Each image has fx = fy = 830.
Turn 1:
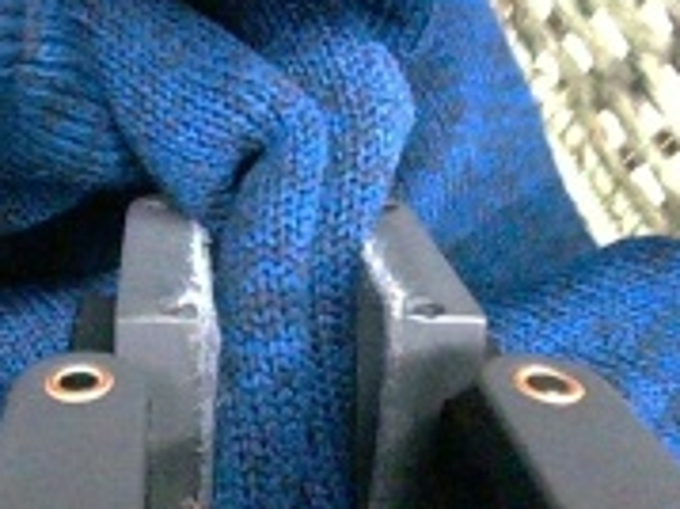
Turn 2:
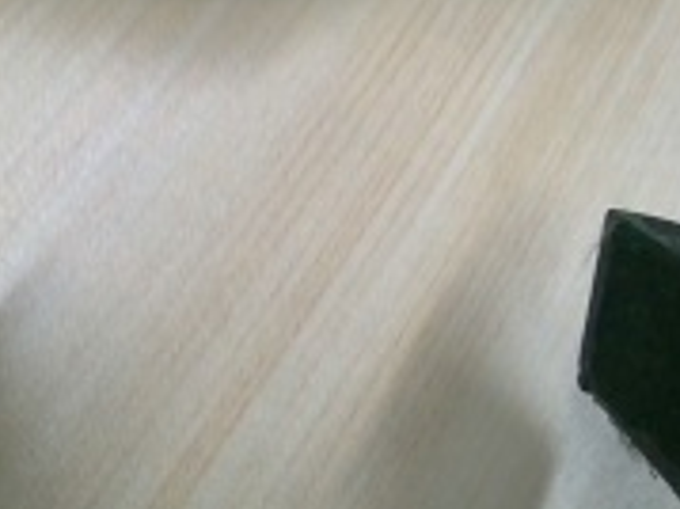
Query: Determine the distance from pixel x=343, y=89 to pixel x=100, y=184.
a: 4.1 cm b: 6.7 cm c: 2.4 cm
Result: a
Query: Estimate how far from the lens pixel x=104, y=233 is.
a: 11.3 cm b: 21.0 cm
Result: a
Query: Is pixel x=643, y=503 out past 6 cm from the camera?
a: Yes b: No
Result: a
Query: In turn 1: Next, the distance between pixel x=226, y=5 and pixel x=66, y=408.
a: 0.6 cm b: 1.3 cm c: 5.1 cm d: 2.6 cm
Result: c
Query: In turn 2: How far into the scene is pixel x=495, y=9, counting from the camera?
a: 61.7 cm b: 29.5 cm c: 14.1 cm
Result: c
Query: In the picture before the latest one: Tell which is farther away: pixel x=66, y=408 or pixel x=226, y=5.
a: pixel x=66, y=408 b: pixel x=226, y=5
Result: b
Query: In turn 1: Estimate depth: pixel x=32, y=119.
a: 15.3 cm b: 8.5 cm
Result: b
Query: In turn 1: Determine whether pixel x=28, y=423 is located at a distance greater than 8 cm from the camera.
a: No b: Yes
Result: a
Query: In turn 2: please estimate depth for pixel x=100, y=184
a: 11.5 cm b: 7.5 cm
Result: a
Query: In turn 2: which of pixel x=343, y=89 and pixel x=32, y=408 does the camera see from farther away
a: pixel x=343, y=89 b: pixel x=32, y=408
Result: a
